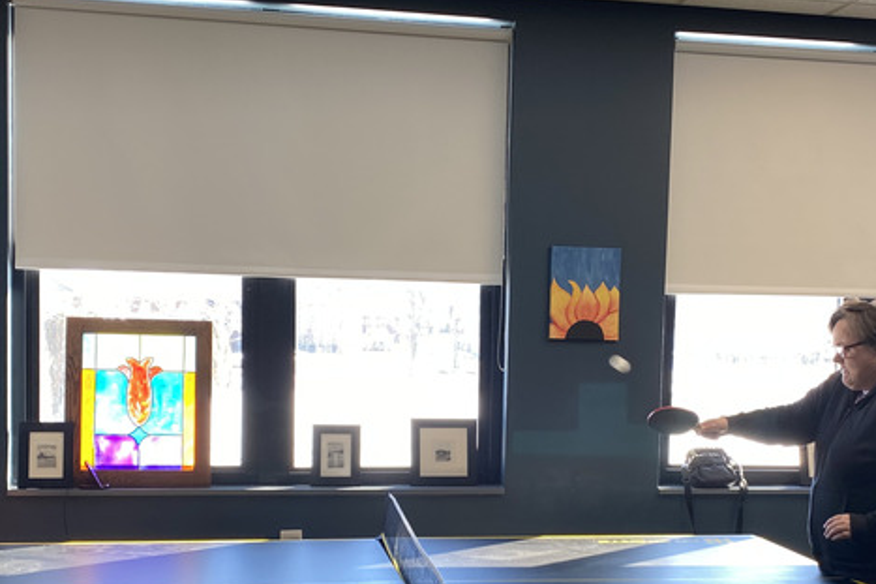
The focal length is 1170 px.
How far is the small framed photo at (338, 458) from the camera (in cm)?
454.3
